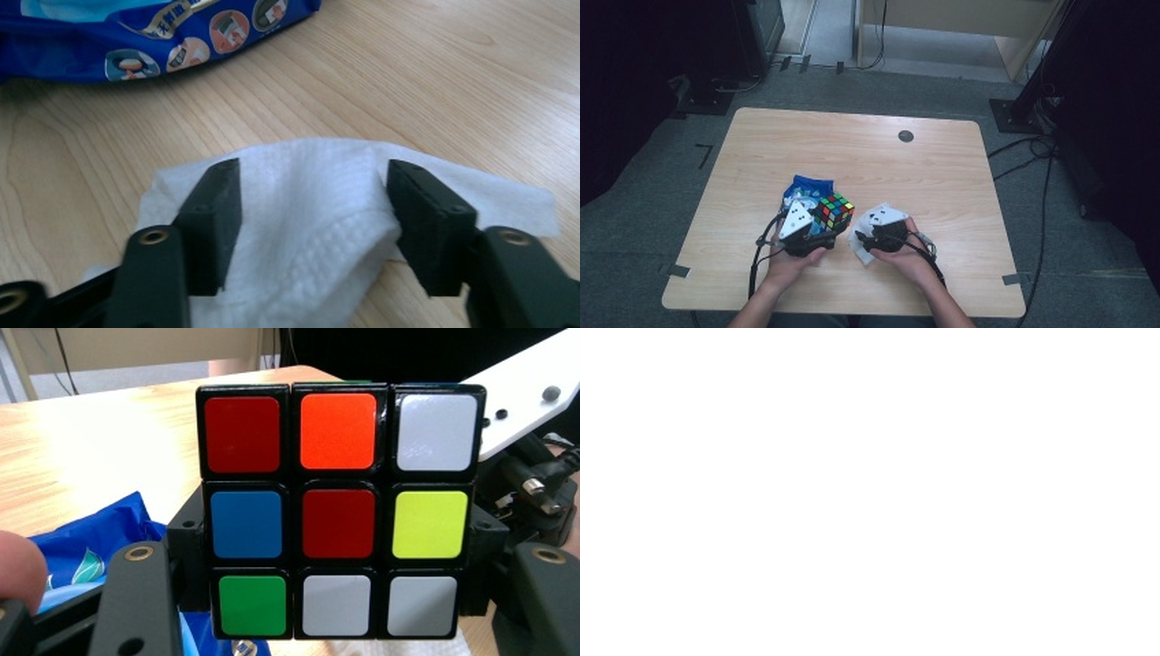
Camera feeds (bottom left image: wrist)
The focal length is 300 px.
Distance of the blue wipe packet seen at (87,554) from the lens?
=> About 17.7 centimeters.
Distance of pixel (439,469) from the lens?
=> About 6.2 centimeters.
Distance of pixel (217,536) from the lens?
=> About 6.8 centimeters.
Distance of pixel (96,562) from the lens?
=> About 17.6 centimeters.
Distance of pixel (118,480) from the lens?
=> About 26.8 centimeters.
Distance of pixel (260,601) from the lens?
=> About 7.1 centimeters.
